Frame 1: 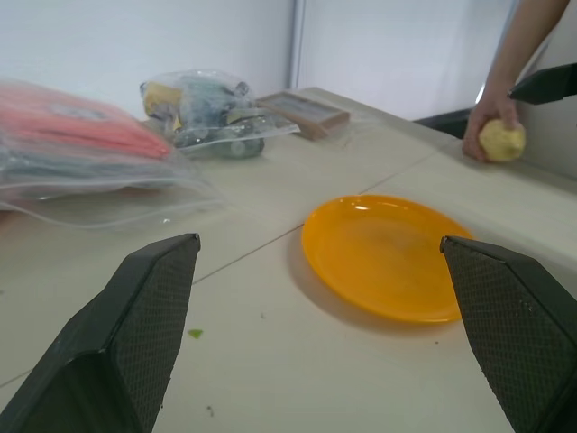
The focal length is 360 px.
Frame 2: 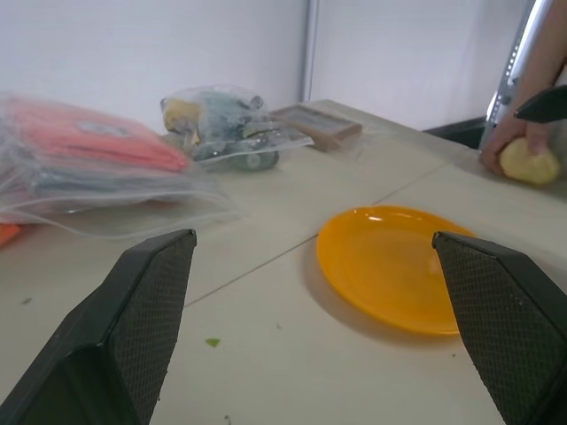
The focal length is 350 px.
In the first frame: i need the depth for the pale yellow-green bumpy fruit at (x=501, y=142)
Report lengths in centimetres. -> Relative to the camera, the pale yellow-green bumpy fruit at (x=501, y=142) sits at a depth of 56.3 cm.
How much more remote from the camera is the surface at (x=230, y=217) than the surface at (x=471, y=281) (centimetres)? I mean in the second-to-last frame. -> The depth of the surface at (x=230, y=217) exceeds that of the surface at (x=471, y=281) by 32.1 cm.
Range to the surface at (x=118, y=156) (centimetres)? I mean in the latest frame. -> The distance between the lens and the surface at (x=118, y=156) is 39.7 cm.
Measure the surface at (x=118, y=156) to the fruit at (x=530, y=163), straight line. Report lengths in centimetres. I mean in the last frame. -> In the real scene, the surface at (x=118, y=156) and the fruit at (x=530, y=163) are separated by 59.0 cm, point to point.
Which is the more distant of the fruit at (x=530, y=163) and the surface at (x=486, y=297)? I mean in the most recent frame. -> Comparing the surface at (x=486, y=297) and the fruit at (x=530, y=163), the more distant object is the fruit at (x=530, y=163).
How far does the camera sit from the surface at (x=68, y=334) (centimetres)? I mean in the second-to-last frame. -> The distance between the camera and the surface at (x=68, y=334) comes out to 6.0 cm.
